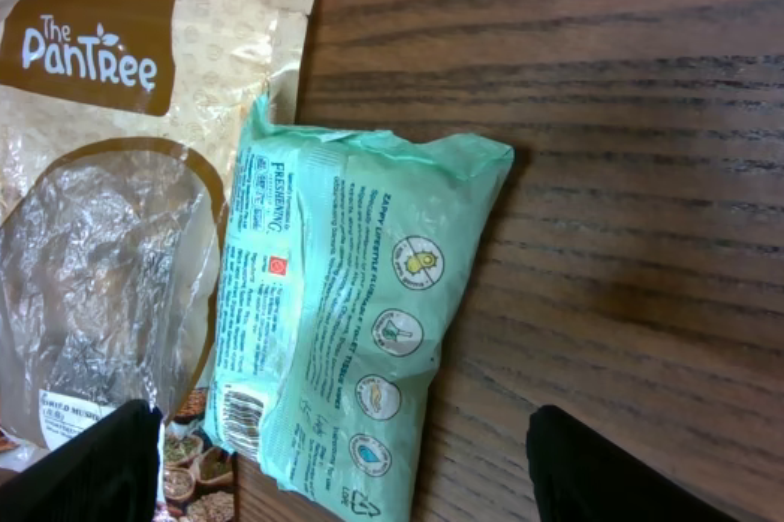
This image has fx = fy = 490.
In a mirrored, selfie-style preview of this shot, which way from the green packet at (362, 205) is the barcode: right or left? Right
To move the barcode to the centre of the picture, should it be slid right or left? Right
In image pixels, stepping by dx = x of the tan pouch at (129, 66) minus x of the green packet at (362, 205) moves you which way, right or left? Left
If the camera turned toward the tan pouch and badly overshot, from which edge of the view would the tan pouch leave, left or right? Right
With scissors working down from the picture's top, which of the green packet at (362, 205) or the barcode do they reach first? The green packet
